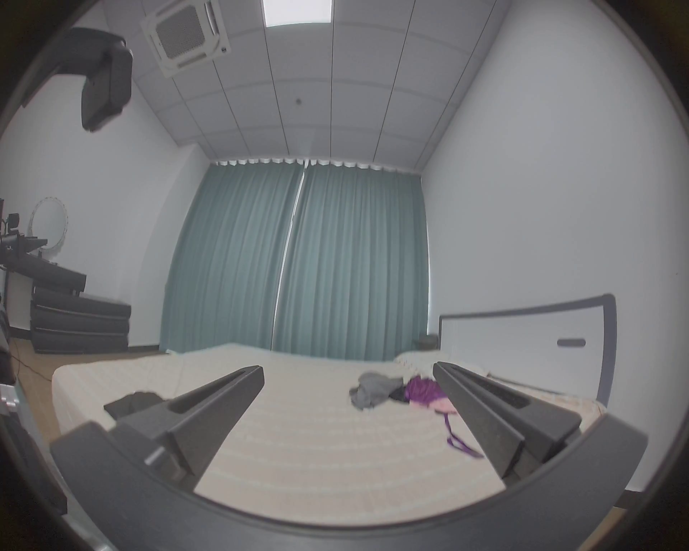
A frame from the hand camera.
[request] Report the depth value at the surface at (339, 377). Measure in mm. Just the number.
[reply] 1053
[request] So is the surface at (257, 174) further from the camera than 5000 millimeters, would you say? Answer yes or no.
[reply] No.
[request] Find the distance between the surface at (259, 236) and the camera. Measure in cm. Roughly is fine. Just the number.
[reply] 209
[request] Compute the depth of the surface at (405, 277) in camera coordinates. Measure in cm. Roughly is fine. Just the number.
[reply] 209
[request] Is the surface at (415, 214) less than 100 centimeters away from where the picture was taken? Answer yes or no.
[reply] No.
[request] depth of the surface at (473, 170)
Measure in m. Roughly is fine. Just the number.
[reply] 1.27
